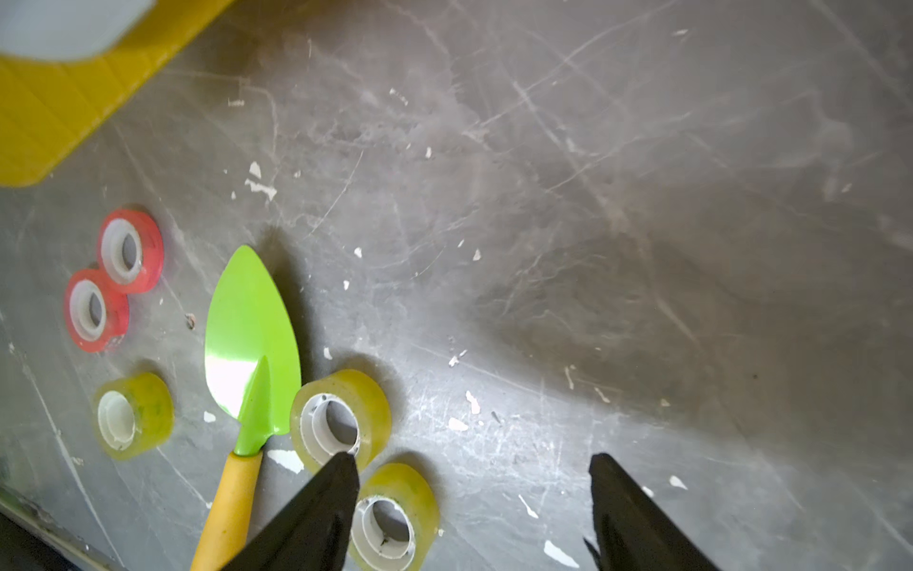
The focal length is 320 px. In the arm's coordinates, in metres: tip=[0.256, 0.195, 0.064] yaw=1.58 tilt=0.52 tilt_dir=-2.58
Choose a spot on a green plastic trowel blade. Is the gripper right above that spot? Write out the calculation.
Green plastic trowel blade: pixel (252, 349)
Spot straight below the gripper: (503, 397)
Error right in the picture ≈ -0.148 m
Error up in the picture ≈ 0.012 m
Picture right, in the arm's axes = (cos(yaw), sin(yaw)) = (cos(1.58), sin(1.58)) = (-0.009, 1.000)
Picture up, in the arm's axes = (-sin(yaw), cos(yaw)) = (-1.000, -0.009)
Move = error right × picture right + error up × picture up = -0.148 × (-0.009, 1.000) + 0.012 × (-1.000, -0.009) = (-0.011, -0.148) m
Goal = tip + move = (0.256, 0.195) + (-0.011, -0.148) = (0.245, 0.047) m
Length of the move = √((-0.011)² + (-0.148)²) = 0.148 m
Lined up (within 0.02 m)? 0.148 ≥ 0.02, so no
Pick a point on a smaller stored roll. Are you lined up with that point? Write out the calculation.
Smaller stored roll: pixel (394, 496)
Spot straight below the gripper: (503, 397)
Error right in the picture ≈ -0.048 m
Error up in the picture ≈ -0.044 m
Picture right, in the arm's axes = (cos(yaw), sin(yaw)) = (cos(1.58), sin(1.58)) = (-0.009, 1.000)
Picture up, in the arm's axes = (-sin(yaw), cos(yaw)) = (-1.000, -0.009)
Move = error right × picture right + error up × picture up = -0.048 × (-0.009, 1.000) + (-0.044) × (-1.000, -0.009) = (0.044, -0.048) m
Goal = tip + move = (0.256, 0.195) + (0.044, -0.048) = (0.300, 0.147) m
Length of the move = √(0.044² + (-0.048)²) = 0.065 m
Lined up (within 0.02 m)? 0.065 ≥ 0.02, so no
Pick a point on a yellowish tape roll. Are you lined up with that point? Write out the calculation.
Yellowish tape roll: pixel (131, 403)
Spot straight below the gripper: (503, 397)
Error right in the picture ≈ -0.232 m
Error up in the picture ≈ -0.023 m
Picture right, in the arm's axes = (cos(yaw), sin(yaw)) = (cos(1.58), sin(1.58)) = (-0.009, 1.000)
Picture up, in the arm's axes = (-sin(yaw), cos(yaw)) = (-1.000, -0.009)
Move = error right × picture right + error up × picture up = -0.232 × (-0.009, 1.000) + (-0.023) × (-1.000, -0.009) = (0.025, -0.232) m
Goal = tip + move = (0.256, 0.195) + (0.025, -0.232) = (0.281, -0.037) m
Length of the move = √(0.025² + (-0.232)²) = 0.233 m
Lined up (within 0.02 m)? 0.233 ≥ 0.02, so no
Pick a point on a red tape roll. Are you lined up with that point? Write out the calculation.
Red tape roll: pixel (125, 224)
Spot straight below the gripper: (503, 397)
Error right in the picture ≈ -0.249 m
Error up in the picture ≈ 0.083 m
Picture right, in the arm's axes = (cos(yaw), sin(yaw)) = (cos(1.58), sin(1.58)) = (-0.009, 1.000)
Picture up, in the arm's axes = (-sin(yaw), cos(yaw)) = (-1.000, -0.009)
Move = error right × picture right + error up × picture up = -0.249 × (-0.009, 1.000) + 0.083 × (-1.000, -0.009) = (-0.081, -0.250) m
Goal = tip + move = (0.256, 0.195) + (-0.081, -0.250) = (0.175, -0.055) m
Length of the move = √((-0.081)² + (-0.250)²) = 0.263 m
Lined up (within 0.02 m)? 0.263 ≥ 0.02, so no
